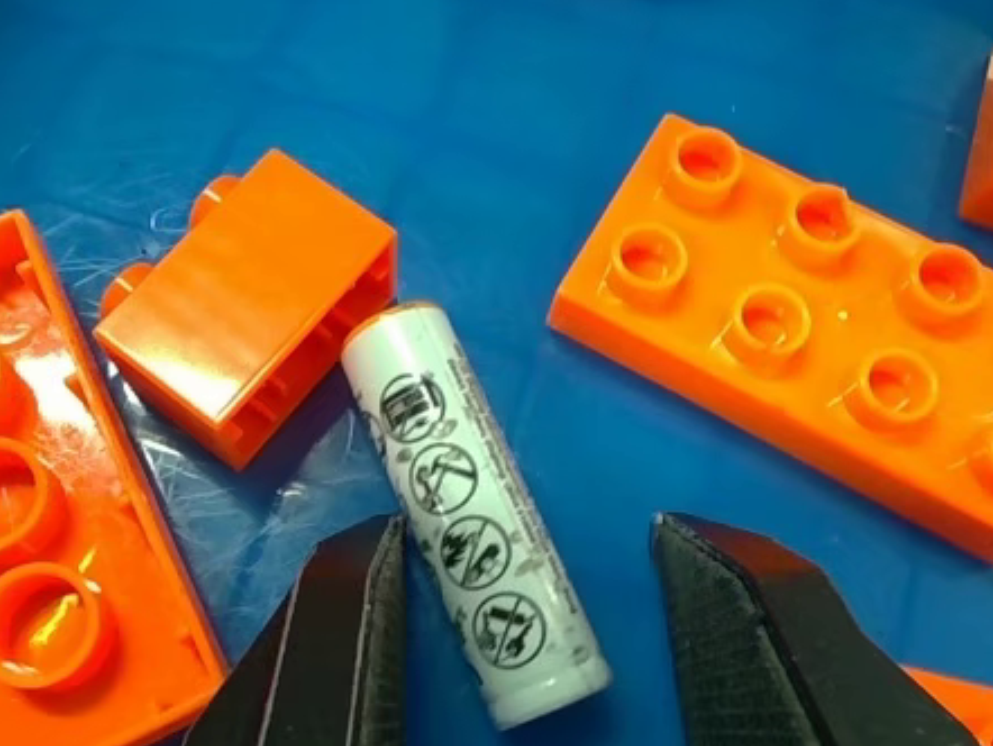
I need the length of the battery.
A. 9.5 cm
B. 4.7 cm
B. 4.7 cm
Could you tell me the width of the battery?
1.3 cm
